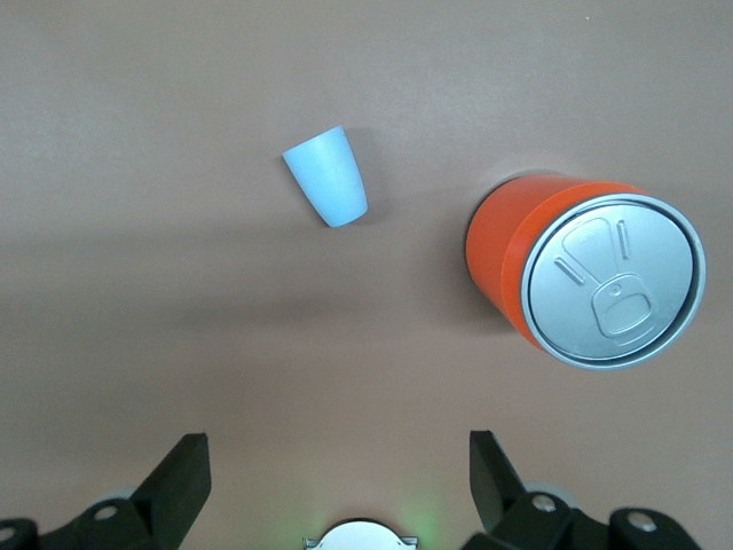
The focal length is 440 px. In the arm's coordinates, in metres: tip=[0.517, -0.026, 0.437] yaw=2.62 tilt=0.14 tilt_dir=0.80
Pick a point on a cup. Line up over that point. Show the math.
Cup: at (590, 281)
Spot straight below the gripper: (369, 239)
Gap right in the picture ~ 0.201 m
Gap up in the picture ~ -0.005 m
Picture right, in the arm's axes = (cos(yaw), sin(yaw)) = (cos(2.62), sin(2.62)) = (-0.867, 0.498)
Picture up, in the arm's axes = (-sin(yaw), cos(yaw)) = (-0.498, -0.867)
Move = gap right * picture right + gap up * picture up = 0.201 * (-0.867, 0.498) + (-0.005) * (-0.498, -0.867) = (-0.172, 0.104) m
Goal = tip + move = (0.517, -0.026) + (-0.172, 0.104) = (0.345, 0.078) m
Length of the move = sqrt((-0.172)**2 + 0.104**2) = 0.201 m
Lined up already (within 0.02 m)? 0.201 >= 0.02, so no
